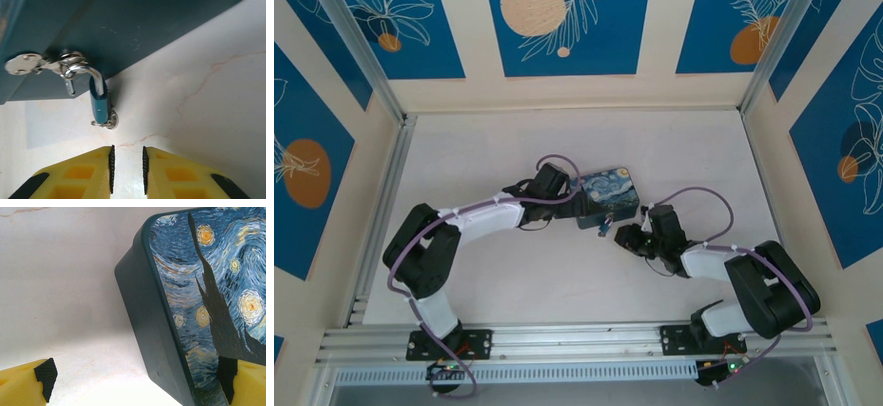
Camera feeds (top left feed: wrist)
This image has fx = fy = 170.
Work out how far left or right the silvery hasp @ (39,65) is from the claw. Report lengths in cm.
Answer:
4.1 cm to the left or so.
From the wrist camera's point of view, how high or low is the silvery hasp @ (39,65) relative to the gripper's aim? Report lengths in cm.
Answer:
Roughly 4.9 cm up.
How far must the jaws travel forward to reach the level of the silvery hasp @ (39,65)? Report lengths in cm.
Answer:
Something like 0.6 cm.
